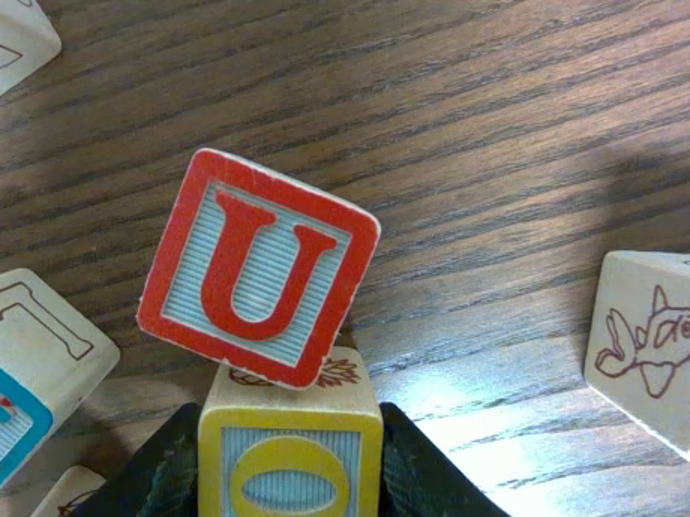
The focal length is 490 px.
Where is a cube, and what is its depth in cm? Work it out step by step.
Location: (290, 442)
Edges: (200, 437), (381, 437)
Span in the image = 381 - 200 = 181 px
Real span ≈ 2.9 cm
Distance from the camera = focal length * real span / span in the image = 490 * 2.9 / 181 = 7.9 cm
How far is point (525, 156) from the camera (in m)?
0.098
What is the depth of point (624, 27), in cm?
9.3
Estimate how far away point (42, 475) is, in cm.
11.4
